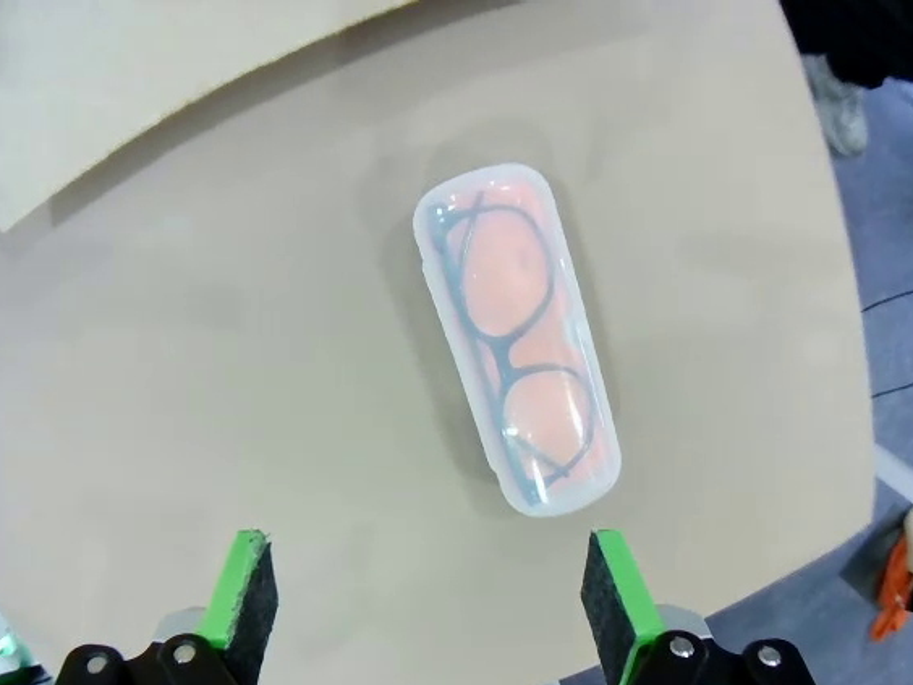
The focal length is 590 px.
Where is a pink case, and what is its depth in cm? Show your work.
Pixel: (517, 339)
Edge pixels: (471, 172), (567, 512)
Size in the image = sqrt((567 - 471)**2 + (512 - 172)**2) = 353 px
True size ~ 17.0 cm
Distance from the camera = focal length * true size / size in the image = 590 * 17.0 / 353 = 28.4 cm
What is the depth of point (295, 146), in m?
0.236
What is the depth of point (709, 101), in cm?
24.4
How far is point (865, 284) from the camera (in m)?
1.235
